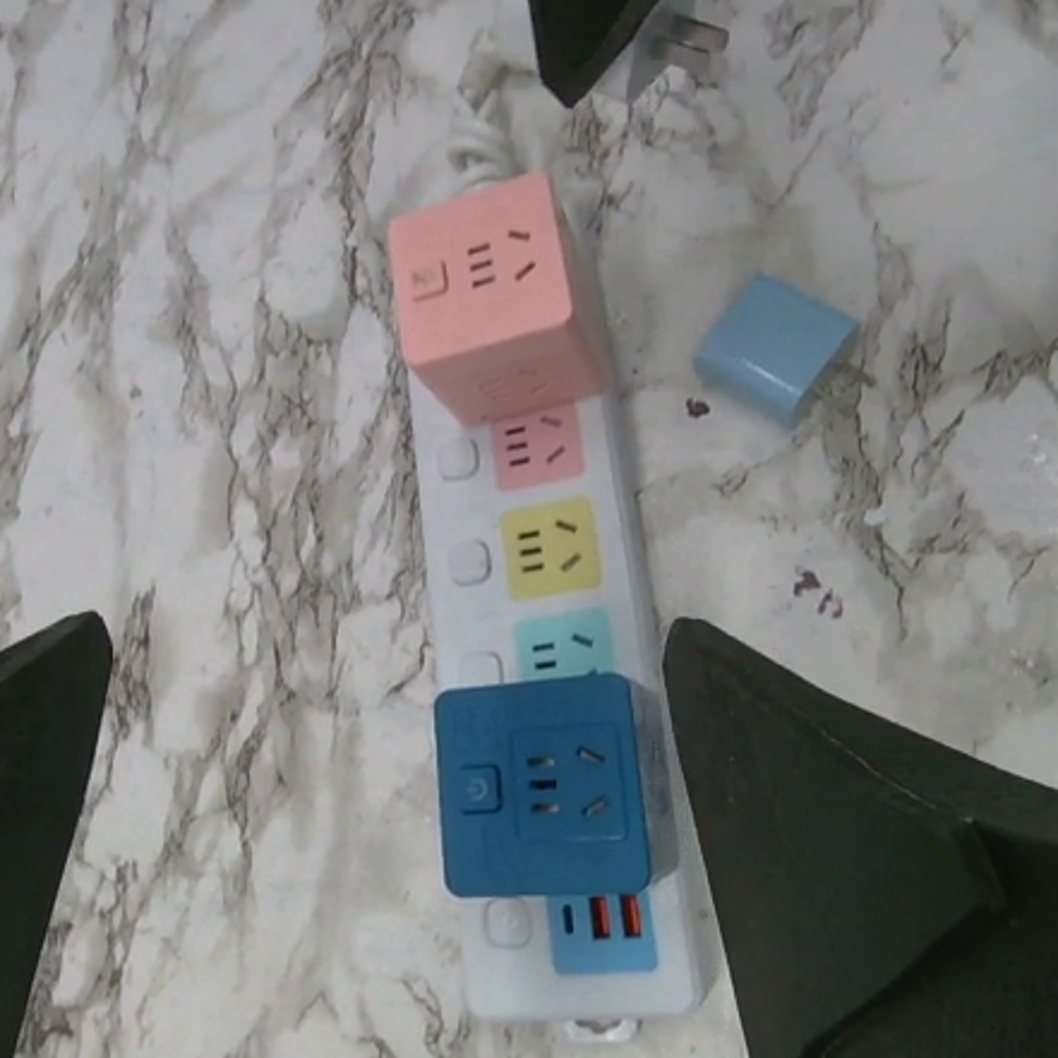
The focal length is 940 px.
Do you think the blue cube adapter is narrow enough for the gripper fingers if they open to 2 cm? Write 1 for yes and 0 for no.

0

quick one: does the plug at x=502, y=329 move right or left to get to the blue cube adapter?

Right.

